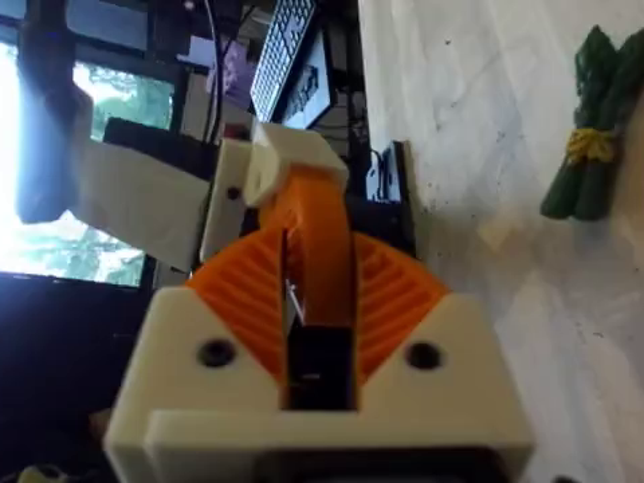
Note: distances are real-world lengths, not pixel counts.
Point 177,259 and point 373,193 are 0.29 metres apart.
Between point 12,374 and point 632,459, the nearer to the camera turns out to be point 632,459.
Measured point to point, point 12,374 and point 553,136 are 1.72 metres apart.
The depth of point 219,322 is 0.12 metres.
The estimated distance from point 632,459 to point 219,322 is 0.21 metres.
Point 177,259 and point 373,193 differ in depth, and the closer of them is point 177,259.
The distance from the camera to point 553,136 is 0.31 metres.
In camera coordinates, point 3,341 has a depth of 1.59 metres.
